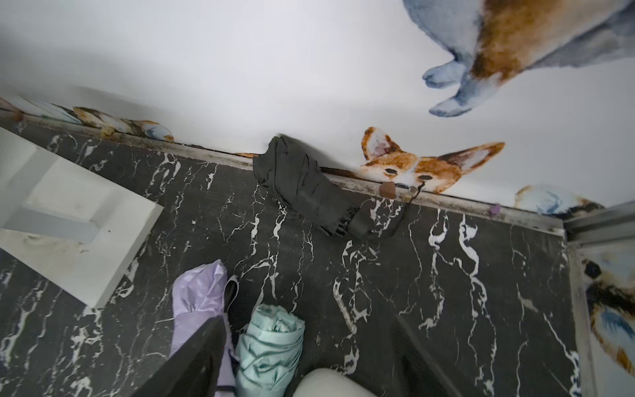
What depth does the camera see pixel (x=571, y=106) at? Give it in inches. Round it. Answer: 8 in
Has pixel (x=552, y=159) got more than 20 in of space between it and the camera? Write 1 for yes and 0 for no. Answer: 0
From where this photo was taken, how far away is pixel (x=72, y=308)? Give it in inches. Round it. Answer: 12 in
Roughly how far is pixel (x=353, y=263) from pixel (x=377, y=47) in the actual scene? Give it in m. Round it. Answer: 0.23 m
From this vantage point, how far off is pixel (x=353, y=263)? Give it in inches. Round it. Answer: 12 in
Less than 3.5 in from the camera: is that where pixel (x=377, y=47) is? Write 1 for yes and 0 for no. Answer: 0
